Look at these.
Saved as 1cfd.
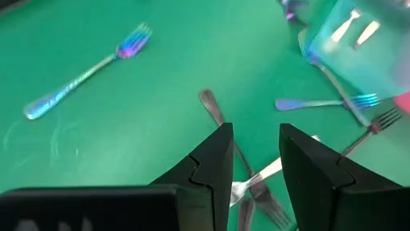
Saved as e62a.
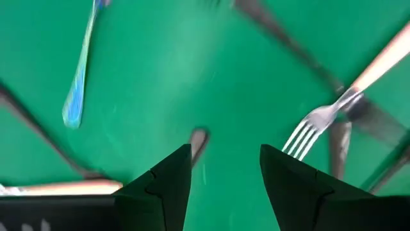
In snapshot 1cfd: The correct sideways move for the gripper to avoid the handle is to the right.
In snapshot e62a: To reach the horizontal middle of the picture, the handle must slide left.
